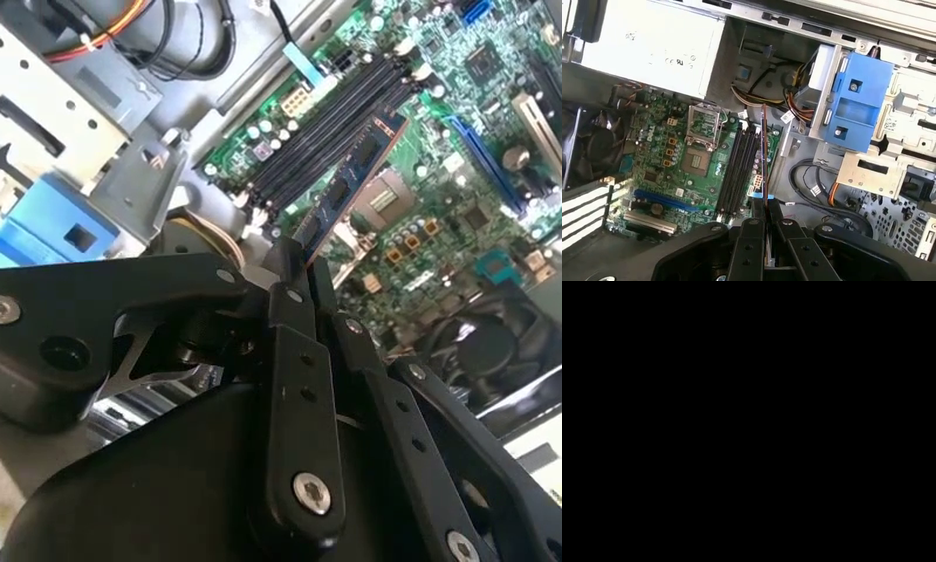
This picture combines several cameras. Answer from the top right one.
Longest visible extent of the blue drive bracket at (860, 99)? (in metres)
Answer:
around 0.082m
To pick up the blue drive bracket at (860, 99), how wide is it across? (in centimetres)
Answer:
around 4.5cm
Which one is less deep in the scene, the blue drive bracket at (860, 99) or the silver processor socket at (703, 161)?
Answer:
the blue drive bracket
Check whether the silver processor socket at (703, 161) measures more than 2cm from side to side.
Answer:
yes
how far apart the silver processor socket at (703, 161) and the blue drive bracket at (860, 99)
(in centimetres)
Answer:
around 25.2cm
